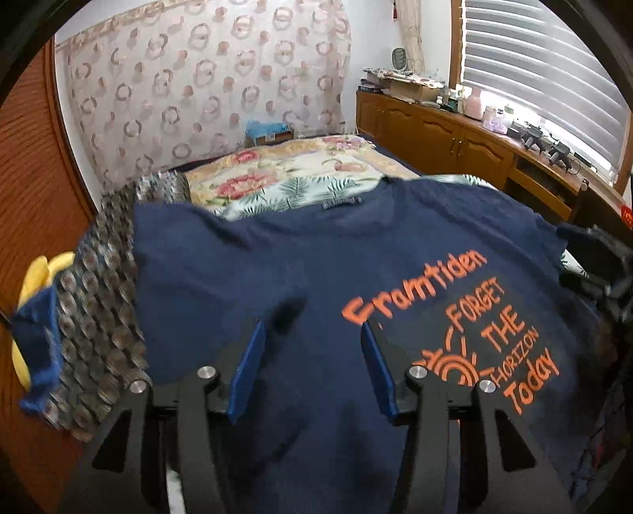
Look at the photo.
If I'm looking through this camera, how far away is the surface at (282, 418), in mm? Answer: Estimated at 140 mm.
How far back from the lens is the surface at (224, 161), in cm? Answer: About 113.6 cm from the camera.
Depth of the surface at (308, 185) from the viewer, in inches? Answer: Maybe 25.0 in.
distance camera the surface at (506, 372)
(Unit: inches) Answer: It's roughly 5.9 in from the lens.
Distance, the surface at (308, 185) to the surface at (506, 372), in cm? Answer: Around 60.5 cm, point to point.
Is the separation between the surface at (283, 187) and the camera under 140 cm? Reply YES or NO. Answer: YES.
